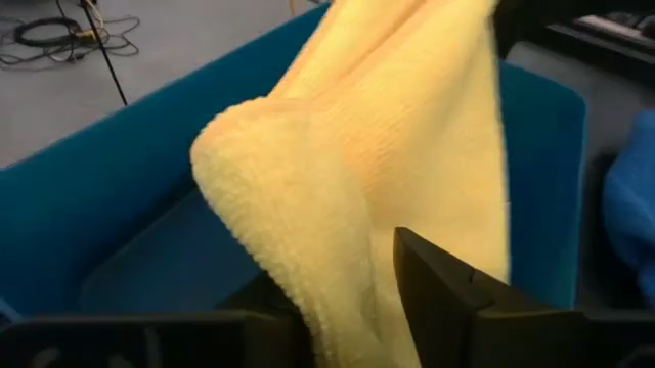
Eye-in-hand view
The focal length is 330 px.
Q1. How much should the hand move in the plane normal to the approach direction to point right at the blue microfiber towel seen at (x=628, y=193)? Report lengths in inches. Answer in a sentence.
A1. It's 7.5 inches right and 0.9 inches down.

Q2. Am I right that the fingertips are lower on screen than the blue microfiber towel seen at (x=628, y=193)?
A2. Yes.

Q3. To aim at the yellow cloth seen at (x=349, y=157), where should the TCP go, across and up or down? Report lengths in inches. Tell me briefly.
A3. 0.2 inches left and 1.1 inches up, roughly.

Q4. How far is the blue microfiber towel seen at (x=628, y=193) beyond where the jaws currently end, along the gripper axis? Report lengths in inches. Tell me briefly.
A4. About 4.3 inches along the axis.

